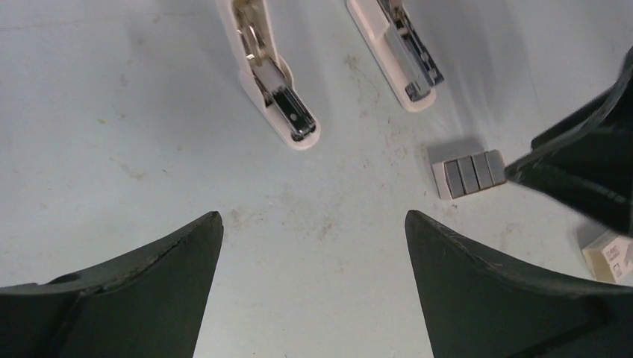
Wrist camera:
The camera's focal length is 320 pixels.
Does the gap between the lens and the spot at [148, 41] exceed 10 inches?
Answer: No
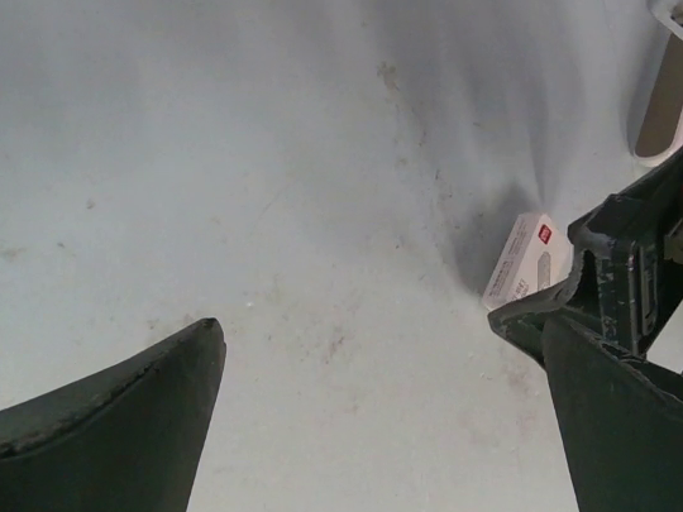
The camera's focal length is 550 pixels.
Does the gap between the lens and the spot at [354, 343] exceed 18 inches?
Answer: No
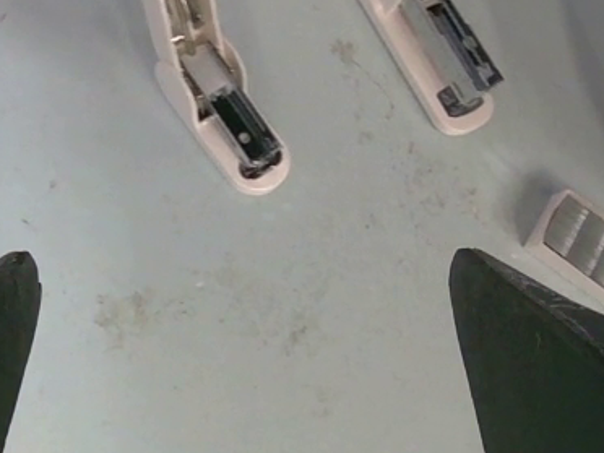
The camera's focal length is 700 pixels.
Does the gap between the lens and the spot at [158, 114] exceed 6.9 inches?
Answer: Yes
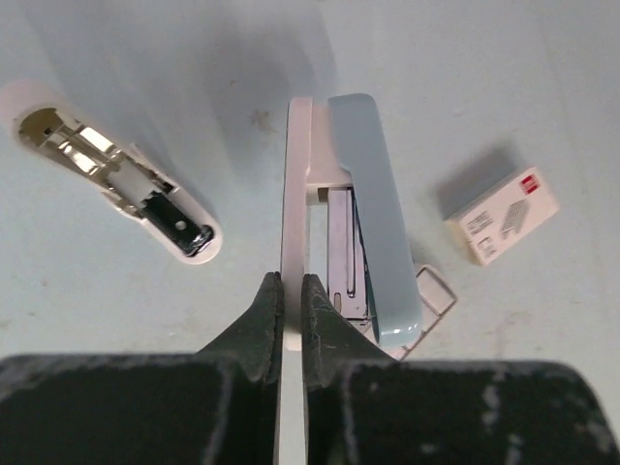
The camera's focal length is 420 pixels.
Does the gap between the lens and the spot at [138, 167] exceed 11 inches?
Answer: No
